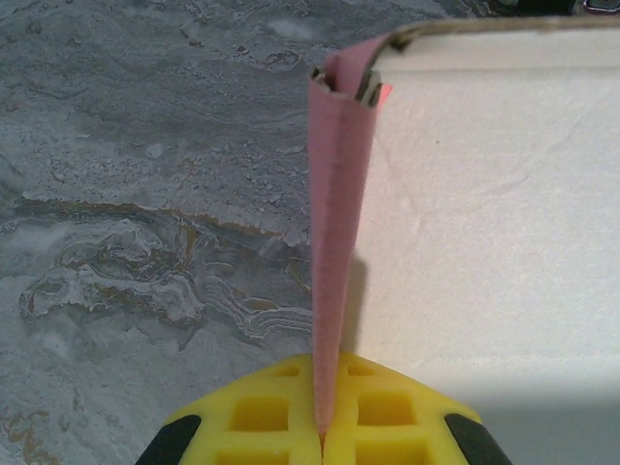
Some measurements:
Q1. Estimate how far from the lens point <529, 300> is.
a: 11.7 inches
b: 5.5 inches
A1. b

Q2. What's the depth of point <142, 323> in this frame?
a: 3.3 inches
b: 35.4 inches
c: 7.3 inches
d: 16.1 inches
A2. c

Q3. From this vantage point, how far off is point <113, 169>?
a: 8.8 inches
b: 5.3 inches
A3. a

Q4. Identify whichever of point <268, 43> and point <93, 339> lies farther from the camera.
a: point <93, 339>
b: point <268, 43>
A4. b

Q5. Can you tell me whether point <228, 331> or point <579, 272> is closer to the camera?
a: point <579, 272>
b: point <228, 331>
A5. a

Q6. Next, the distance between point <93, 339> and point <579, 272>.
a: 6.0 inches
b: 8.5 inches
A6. b

